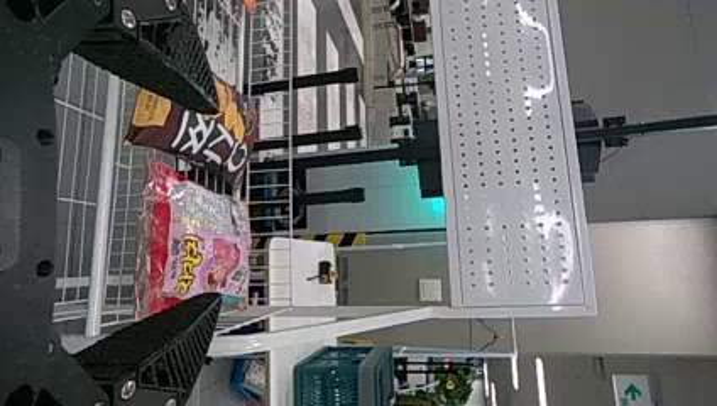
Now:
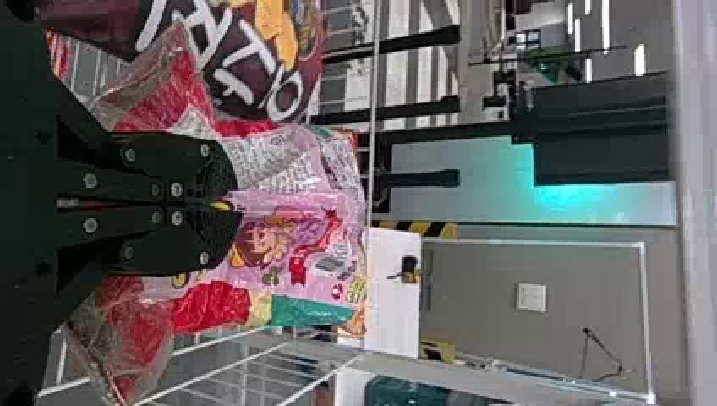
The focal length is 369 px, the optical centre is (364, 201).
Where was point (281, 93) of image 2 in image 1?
[235, 156]
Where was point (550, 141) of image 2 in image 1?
[428, 163]
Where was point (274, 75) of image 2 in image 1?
[233, 147]
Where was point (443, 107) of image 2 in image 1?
[347, 135]
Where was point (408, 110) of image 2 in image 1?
[318, 138]
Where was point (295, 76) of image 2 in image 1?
[243, 146]
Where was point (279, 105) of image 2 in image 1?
[234, 162]
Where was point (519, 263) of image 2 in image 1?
[418, 262]
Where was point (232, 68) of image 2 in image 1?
[212, 147]
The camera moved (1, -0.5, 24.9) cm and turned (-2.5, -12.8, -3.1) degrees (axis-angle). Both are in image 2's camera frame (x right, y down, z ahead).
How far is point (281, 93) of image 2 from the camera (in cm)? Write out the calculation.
In image 1: (235, 156)
Lens distortion: small
Without the rotation = (235, 156) rotated by (2.5, 12.8, 3.1) degrees = (324, 138)
Parallax in y = 138 - 93 = 45 px
Pixels from centre = 138 - 201 = -63 px
Depth = (focal length * move down - pixels from centre * move ahead) / parallax = (369 * (-0.5) - (-63) * 24.9) / 45 = (-184.5 - (-1568.7)) / 45 = 1384.2 / 45 = 30.8 cm
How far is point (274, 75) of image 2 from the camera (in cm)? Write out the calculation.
In image 1: (233, 147)
Lens distortion: small
Without the rotation = (233, 147) rotated by (2.5, 12.8, 3.1) degrees = (323, 129)
Parallax in y = 129 - 75 = 54 px
Pixels from centre = 129 - 201 = -72 px
Depth = (focal length * move down - pixels from centre * move ahead) / parallax = (369 * (-0.5) - (-72) * 24.9) / 54 = (-184.5 - (-1792.8)) / 54 = 1608.3 / 54 = 29.8 cm
